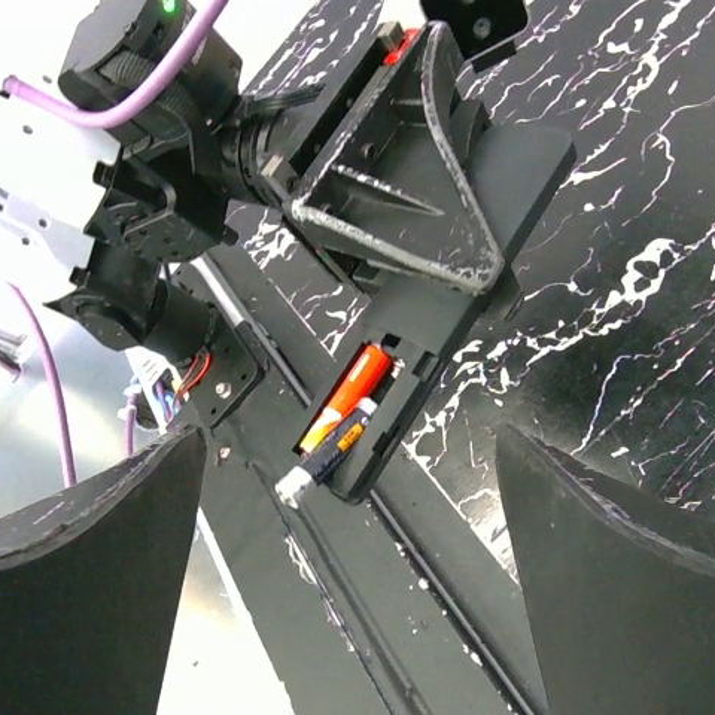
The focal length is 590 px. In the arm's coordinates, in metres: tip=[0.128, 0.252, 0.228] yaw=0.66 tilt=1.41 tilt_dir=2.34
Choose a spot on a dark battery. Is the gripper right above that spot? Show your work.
Dark battery: at (331, 452)
Where the gripper would land: (585, 560)
Gap right in the picture ~ -0.028 m
Gap up in the picture ~ 0.010 m
Picture right, in the arm's axes = (cos(yaw), sin(yaw)) = (cos(0.66), sin(0.66)) = (0.790, 0.613)
Picture up, in the arm's axes = (-sin(yaw), cos(yaw)) = (-0.613, 0.790)
Move = gap right * picture right + gap up * picture up = -0.028 * (0.790, 0.613) + 0.010 * (-0.613, 0.790) = (-0.028, -0.009) m
New position = tip + move = (0.128, 0.252) + (-0.028, -0.009) = (0.100, 0.243) m
Length of the move = sqrt((-0.028)**2 + (-0.009)**2) = 0.029 m
Lined up (within 0.02 m)? 0.029 >= 0.02, so no
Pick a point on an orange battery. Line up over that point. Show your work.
Orange battery: at (346, 393)
Where the gripper would land: (585, 560)
Gap right in the picture ~ -0.024 m
Gap up in the picture ~ 0.031 m
Picture right, in the arm's axes = (cos(yaw), sin(yaw)) = (cos(0.66), sin(0.66)) = (0.790, 0.613)
Picture up, in the arm's axes = (-sin(yaw), cos(yaw)) = (-0.613, 0.790)
Move = gap right * picture right + gap up * picture up = -0.024 * (0.790, 0.613) + 0.031 * (-0.613, 0.790) = (-0.038, 0.010) m
New position = tip + move = (0.128, 0.252) + (-0.038, 0.010) = (0.090, 0.262) m
Length of the move = sqrt((-0.038)**2 + 0.010**2) = 0.039 m
Lined up already (within 0.02 m)? 0.039 >= 0.02, so no
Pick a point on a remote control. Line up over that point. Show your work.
Remote control: at (516, 180)
Where the gripper would land: (585, 560)
Gap right in the picture ~ 0.043 m (measured parallel to the ground, though from here the point appears left of the landing spot)
Gap up in the picture ~ 0.098 m
Picture right, in the arm's axes = (cos(yaw), sin(yaw)) = (cos(0.66), sin(0.66)) = (0.790, 0.613)
Picture up, in the arm's axes = (-sin(yaw), cos(yaw)) = (-0.613, 0.790)
Move = gap right * picture right + gap up * picture up = 0.043 * (0.790, 0.613) + 0.098 * (-0.613, 0.790) = (-0.026, 0.104) m
New position = tip + move = (0.128, 0.252) + (-0.026, 0.104) = (0.102, 0.356) m
Length of the move = sqrt((-0.026)**2 + 0.104**2) = 0.107 m
Lined up already (within 0.02 m)? 0.107 >= 0.02, so no
